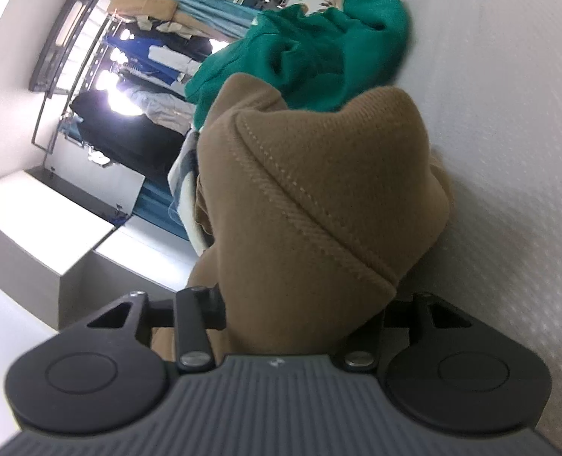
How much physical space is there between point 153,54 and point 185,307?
53.19 inches

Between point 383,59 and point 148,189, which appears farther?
point 148,189

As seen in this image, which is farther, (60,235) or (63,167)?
(63,167)

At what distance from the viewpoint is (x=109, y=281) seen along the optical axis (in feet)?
5.541

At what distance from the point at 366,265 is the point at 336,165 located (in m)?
0.026

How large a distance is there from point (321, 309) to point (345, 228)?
0.071 ft

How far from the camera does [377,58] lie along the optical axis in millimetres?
261

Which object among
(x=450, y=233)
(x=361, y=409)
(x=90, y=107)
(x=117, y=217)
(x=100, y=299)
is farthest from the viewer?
(x=117, y=217)

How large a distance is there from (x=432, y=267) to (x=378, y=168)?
0.105 metres

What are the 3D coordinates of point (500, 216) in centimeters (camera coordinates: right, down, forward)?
(10.6, -0.4, 10.6)

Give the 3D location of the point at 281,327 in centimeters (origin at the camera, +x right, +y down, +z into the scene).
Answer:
(0.0, 2.7, 7.4)

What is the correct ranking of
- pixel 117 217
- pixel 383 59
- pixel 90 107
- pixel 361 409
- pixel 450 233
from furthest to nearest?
pixel 117 217 > pixel 90 107 > pixel 383 59 > pixel 450 233 > pixel 361 409

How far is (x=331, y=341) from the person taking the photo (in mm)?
72

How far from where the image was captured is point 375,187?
6.6 cm

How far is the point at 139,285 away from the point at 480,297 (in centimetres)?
196.3

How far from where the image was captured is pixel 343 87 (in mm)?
286

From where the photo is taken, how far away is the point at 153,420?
0.040 m

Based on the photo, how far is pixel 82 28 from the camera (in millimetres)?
1153

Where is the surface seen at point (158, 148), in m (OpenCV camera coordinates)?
(-0.674, -0.438, 1.409)

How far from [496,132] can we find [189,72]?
4.116ft

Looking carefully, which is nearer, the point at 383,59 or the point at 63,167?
the point at 383,59

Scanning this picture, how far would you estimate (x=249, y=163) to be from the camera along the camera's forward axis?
0.219 ft

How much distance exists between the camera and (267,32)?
298mm
